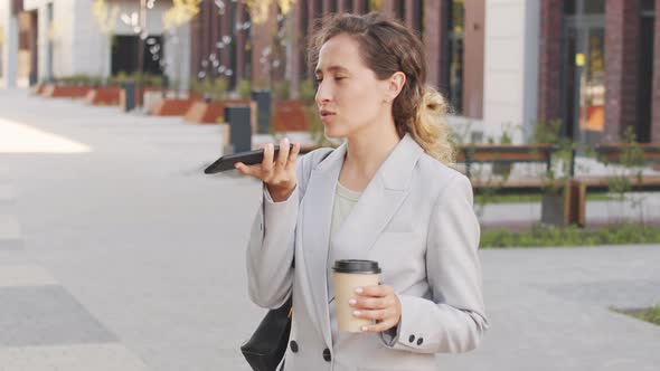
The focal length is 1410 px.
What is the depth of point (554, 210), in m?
15.18
